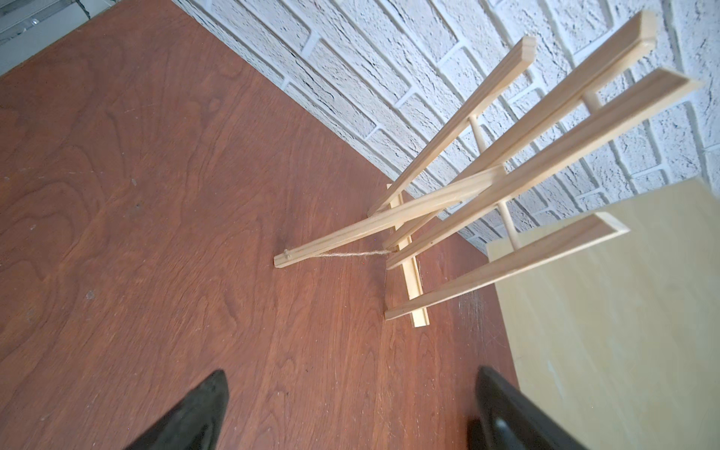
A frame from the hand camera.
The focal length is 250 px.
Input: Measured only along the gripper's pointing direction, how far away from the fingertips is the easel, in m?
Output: 0.161 m
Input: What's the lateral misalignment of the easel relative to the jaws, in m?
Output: Right: 0.157 m
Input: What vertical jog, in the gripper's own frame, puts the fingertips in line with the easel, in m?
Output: Up: 0.077 m
